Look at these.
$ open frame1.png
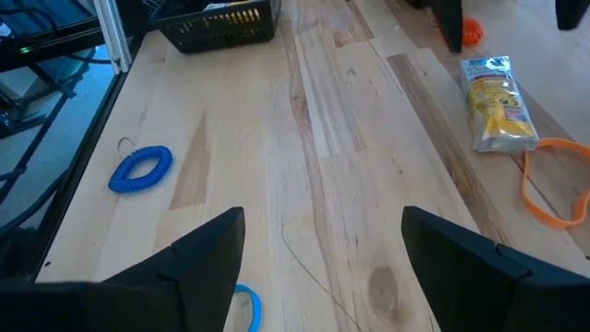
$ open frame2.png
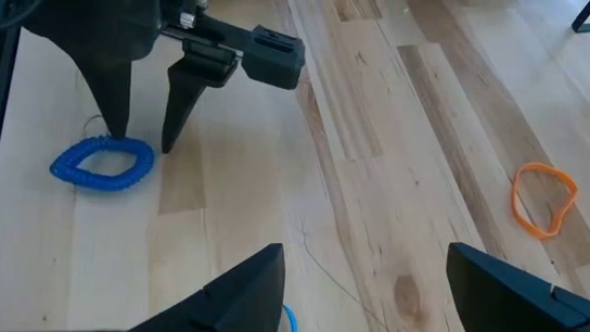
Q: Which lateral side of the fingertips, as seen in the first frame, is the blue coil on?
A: Left.
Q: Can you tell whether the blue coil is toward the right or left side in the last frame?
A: Left.
